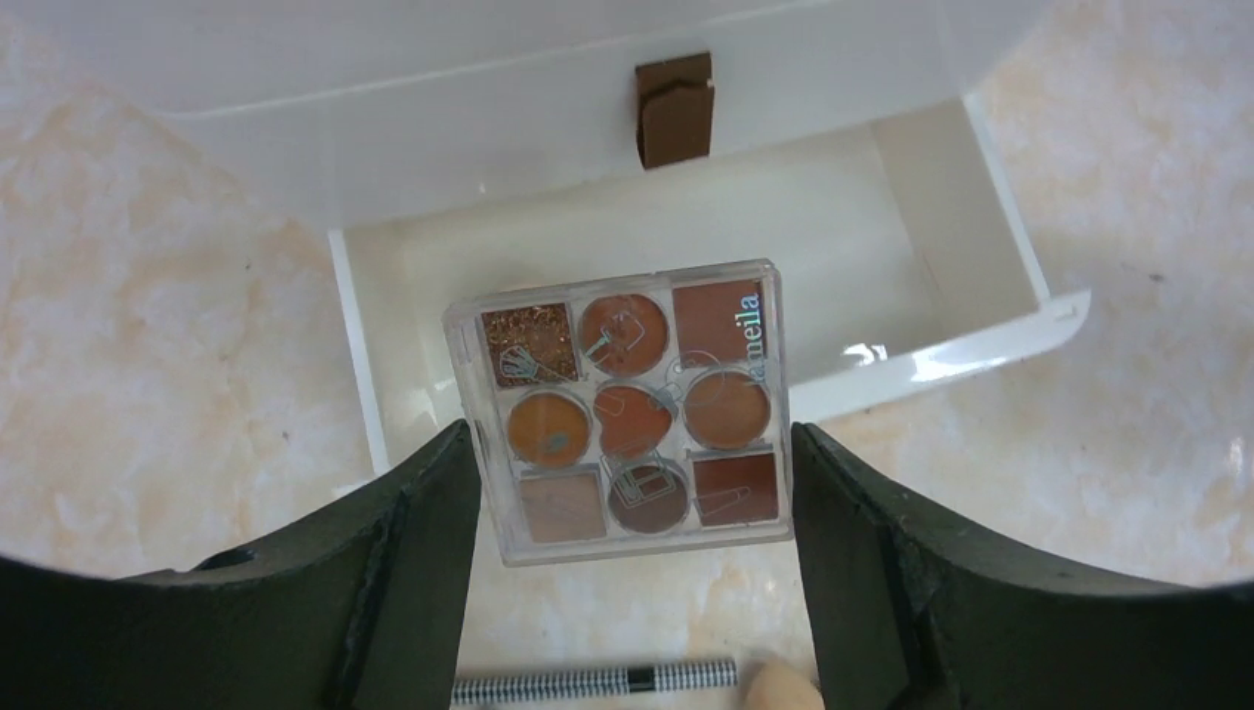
The eyeshadow palette won't move. To reach it, does the brown clip go up or down in the image? down
Given a 10 mm finger opening, is the brown clip too wide? yep
